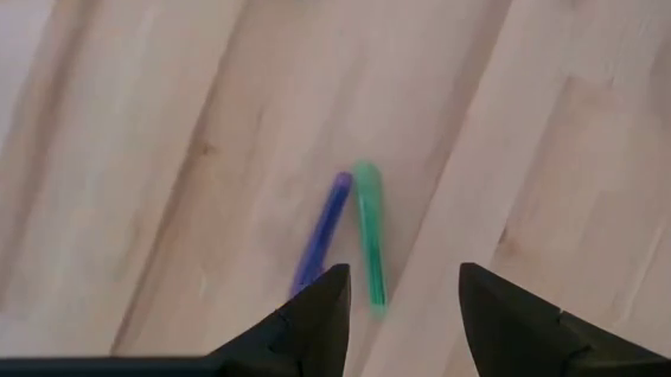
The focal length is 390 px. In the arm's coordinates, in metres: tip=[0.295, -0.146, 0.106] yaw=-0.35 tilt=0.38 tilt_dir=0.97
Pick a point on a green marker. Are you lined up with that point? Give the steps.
Green marker: pixel (370, 237)
Spot straight below the gripper: (372, 253)
Offset right in the picture ≈ -0.001 m
Offset up in the picture ≈ 0.009 m
Picture right, in the arm's axes = (cos(yaw), sin(yaw)) = (cos(-0.35), sin(-0.35)) = (0.939, -0.343)
Picture up, in the arm's axes = (-sin(yaw), cos(yaw)) = (0.343, 0.939)
Move = offset right · picture right + offset up · picture up = -0.001 · (0.939, -0.343) + 0.009 · (0.343, 0.939) = (0.002, 0.009) m
Goal = tip + move = (0.295, -0.146) + (0.002, 0.009) = (0.297, -0.137) m
Length of the move = √(0.002² + 0.009²) = 0.009 m
Lined up (within 0.02 m)? 0.009 < 0.02, so yes
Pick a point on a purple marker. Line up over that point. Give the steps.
Purple marker: pixel (320, 231)
Spot straight below the gripper: (372, 253)
Offset right in the picture ≈ -0.029 m
Offset up in the picture ≈ 0.013 m
Picture right, in the arm's axes = (cos(yaw), sin(yaw)) = (cos(-0.35), sin(-0.35)) = (0.939, -0.343)
Picture up, in the arm's axes = (-sin(yaw), cos(yaw)) = (0.343, 0.939)
Move = offset right · picture right + offset up · picture up = -0.029 · (0.939, -0.343) + 0.013 · (0.343, 0.939) = (-0.023, 0.022) m
Goal = tip + move = (0.295, -0.146) + (-0.023, 0.022) = (0.272, -0.124) m
Length of the move = √((-0.023)² + 0.022²) = 0.032 m
Lined up already (within 0.02 m)? 0.032 ≥ 0.02, so no
